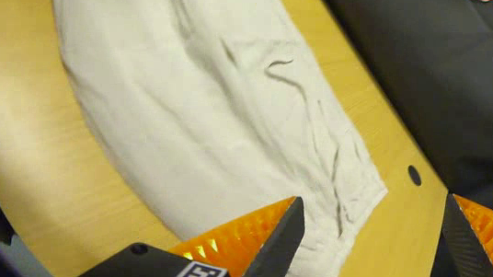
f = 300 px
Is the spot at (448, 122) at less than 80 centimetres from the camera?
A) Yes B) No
A) Yes
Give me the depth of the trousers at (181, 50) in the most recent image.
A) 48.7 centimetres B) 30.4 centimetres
B) 30.4 centimetres
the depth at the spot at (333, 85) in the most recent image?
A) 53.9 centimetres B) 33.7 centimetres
A) 53.9 centimetres
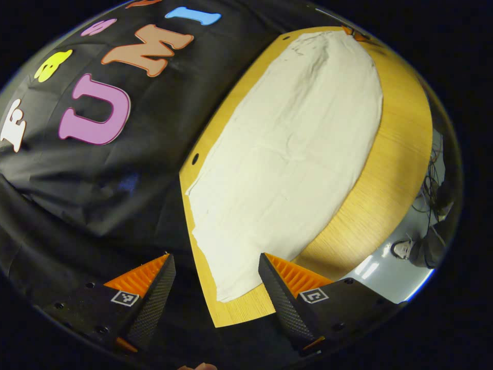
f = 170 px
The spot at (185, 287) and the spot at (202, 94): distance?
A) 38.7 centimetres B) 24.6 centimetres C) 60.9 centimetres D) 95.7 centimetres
D) 95.7 centimetres
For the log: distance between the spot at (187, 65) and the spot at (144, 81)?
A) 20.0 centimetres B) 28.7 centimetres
A) 20.0 centimetres
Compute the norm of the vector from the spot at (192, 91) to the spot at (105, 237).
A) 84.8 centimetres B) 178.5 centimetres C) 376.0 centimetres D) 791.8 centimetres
A) 84.8 centimetres
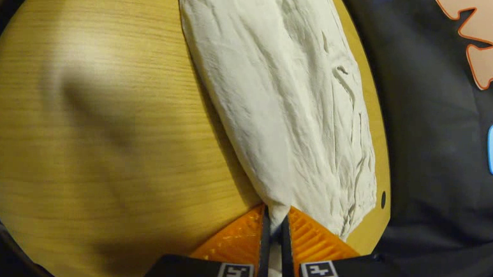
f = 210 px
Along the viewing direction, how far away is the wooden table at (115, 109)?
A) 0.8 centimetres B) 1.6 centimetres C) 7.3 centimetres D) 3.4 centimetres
C) 7.3 centimetres
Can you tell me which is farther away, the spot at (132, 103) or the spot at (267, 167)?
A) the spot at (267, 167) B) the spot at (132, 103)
A) the spot at (267, 167)
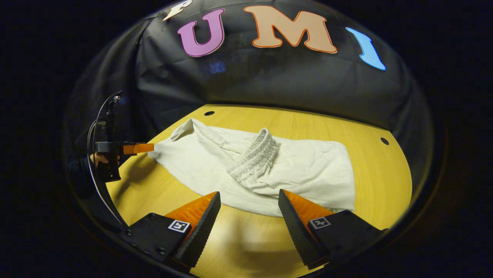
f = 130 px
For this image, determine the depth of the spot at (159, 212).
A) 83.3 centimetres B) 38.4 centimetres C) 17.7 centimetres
C) 17.7 centimetres
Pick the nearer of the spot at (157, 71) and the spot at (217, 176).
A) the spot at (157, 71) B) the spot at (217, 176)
B) the spot at (217, 176)
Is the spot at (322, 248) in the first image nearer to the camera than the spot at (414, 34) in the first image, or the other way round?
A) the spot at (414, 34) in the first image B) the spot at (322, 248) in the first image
B) the spot at (322, 248) in the first image
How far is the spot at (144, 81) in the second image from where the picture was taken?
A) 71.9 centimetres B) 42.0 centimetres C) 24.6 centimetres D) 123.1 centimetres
B) 42.0 centimetres
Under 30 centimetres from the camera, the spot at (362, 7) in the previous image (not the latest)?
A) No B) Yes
A) No
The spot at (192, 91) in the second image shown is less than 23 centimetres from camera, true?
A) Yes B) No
B) No
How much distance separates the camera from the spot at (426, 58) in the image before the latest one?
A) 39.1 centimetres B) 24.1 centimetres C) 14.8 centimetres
A) 39.1 centimetres
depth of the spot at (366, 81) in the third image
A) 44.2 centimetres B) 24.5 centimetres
A) 44.2 centimetres
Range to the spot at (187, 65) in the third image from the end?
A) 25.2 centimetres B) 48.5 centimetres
B) 48.5 centimetres
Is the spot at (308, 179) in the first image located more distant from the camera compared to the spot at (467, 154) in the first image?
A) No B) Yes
A) No
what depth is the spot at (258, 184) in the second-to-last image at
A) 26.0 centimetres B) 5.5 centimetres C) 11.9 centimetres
C) 11.9 centimetres
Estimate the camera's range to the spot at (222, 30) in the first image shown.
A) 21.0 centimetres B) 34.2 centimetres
B) 34.2 centimetres
